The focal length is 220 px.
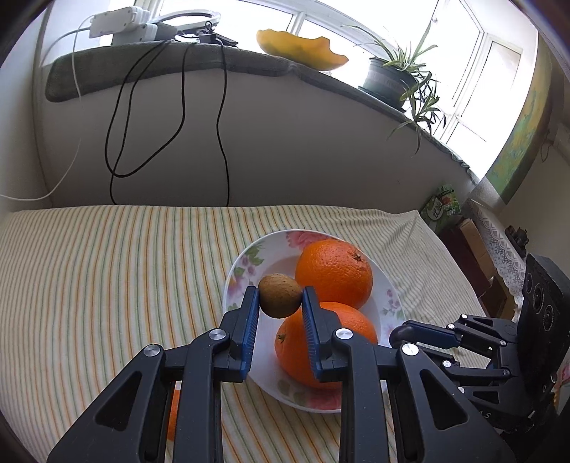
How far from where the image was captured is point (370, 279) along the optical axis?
0.179 m

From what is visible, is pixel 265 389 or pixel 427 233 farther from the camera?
pixel 427 233

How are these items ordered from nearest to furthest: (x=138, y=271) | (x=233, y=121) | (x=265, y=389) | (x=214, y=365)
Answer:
(x=214, y=365)
(x=265, y=389)
(x=138, y=271)
(x=233, y=121)

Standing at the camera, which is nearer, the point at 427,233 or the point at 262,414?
the point at 262,414

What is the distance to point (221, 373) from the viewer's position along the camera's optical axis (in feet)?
0.211

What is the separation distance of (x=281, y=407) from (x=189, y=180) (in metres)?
0.375

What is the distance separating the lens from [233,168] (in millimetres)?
390

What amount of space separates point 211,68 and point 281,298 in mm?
321

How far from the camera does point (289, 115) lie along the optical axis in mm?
343

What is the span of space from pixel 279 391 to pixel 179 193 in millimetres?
374

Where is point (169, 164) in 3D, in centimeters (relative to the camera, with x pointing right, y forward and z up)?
(-19.1, 32.7, 12.5)

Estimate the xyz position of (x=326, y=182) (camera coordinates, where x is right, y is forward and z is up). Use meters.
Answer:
(0.109, 0.496, 0.128)

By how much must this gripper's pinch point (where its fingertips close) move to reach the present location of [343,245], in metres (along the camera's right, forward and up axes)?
(0.056, 0.057, 0.027)

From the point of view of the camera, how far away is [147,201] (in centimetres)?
35.7

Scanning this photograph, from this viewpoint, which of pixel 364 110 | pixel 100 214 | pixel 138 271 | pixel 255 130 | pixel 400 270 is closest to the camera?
pixel 138 271

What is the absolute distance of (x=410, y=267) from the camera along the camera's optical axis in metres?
0.304

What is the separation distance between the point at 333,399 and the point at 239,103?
387mm

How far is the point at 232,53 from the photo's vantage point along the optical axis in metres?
0.234

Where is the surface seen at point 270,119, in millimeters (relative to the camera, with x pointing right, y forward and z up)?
(-16, 338, 203)

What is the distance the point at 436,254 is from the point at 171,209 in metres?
0.456

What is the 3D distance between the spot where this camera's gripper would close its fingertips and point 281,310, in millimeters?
17

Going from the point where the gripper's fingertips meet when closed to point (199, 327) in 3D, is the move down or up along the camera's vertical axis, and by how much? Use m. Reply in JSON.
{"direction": "down", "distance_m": 0.039}

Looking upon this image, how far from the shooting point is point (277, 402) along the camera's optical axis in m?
0.132

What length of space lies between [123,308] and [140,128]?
0.266 meters

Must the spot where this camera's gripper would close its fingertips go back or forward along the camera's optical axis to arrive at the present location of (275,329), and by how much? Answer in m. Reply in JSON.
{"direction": "forward", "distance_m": 0.040}

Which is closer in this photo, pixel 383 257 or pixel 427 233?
pixel 383 257

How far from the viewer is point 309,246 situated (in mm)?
195
